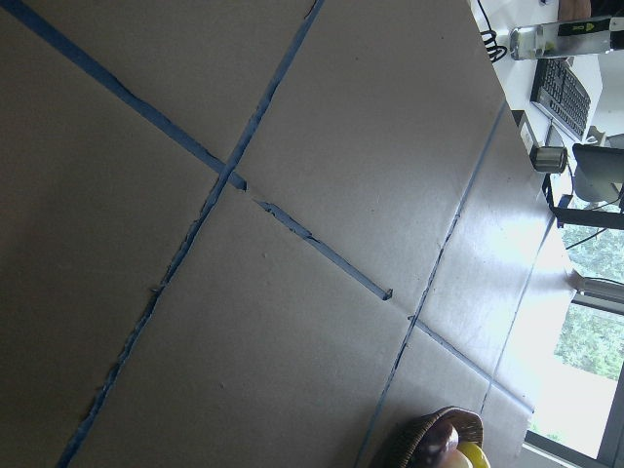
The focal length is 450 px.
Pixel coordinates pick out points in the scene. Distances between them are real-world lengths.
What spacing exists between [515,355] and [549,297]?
0.21m

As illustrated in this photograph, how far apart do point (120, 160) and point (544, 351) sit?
1.20m

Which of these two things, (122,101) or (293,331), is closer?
(122,101)

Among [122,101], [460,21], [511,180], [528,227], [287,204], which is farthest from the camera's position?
[528,227]

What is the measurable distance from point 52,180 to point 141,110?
7.7cm

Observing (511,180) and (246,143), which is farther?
(511,180)

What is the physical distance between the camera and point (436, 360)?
73.0cm

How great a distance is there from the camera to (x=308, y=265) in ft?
1.55

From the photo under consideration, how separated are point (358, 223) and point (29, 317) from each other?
33.6 cm

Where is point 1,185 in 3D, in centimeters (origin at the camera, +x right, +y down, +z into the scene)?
(-18.4, -3.0, 26.7)

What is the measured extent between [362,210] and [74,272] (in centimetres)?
31.2

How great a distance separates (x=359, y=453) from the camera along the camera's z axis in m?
0.61

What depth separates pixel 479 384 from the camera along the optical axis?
2.920 feet

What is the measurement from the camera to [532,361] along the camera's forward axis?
1131 millimetres

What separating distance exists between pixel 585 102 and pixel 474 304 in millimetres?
950

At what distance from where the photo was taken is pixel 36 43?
0.27 m

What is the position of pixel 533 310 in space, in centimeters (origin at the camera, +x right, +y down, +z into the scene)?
(51.8, 17.3, 106.0)

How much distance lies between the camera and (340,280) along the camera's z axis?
1.695 ft

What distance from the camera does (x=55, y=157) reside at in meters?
0.28

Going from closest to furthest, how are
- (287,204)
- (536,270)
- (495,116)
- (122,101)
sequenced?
(122,101) < (287,204) < (495,116) < (536,270)

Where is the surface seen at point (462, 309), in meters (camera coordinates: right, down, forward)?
(0.255, 0.124, 0.772)

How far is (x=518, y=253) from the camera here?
3.017 ft

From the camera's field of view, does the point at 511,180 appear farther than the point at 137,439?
Yes
